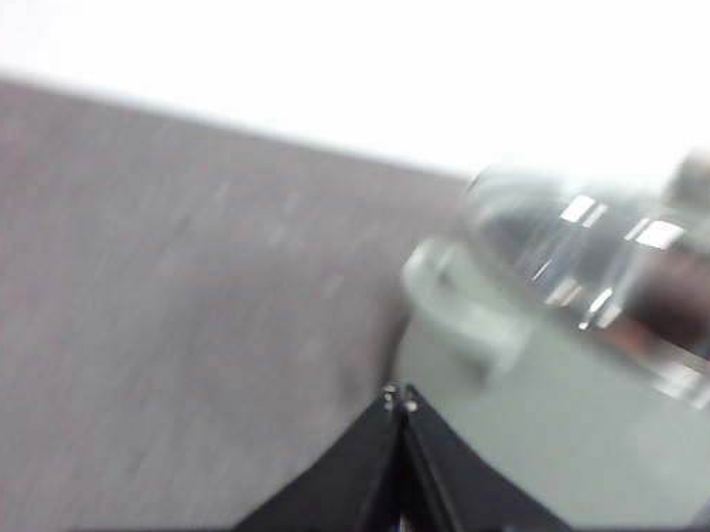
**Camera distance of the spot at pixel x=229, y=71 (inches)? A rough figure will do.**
30 inches.

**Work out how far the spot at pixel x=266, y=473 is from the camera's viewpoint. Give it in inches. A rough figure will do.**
13 inches.

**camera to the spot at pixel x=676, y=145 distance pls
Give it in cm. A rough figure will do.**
89 centimeters.

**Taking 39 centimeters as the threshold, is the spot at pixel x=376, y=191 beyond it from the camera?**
Yep.

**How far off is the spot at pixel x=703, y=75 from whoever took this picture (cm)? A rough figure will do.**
84 centimeters.

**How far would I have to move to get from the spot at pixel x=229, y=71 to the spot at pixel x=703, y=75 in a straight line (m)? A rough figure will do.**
0.62 meters.

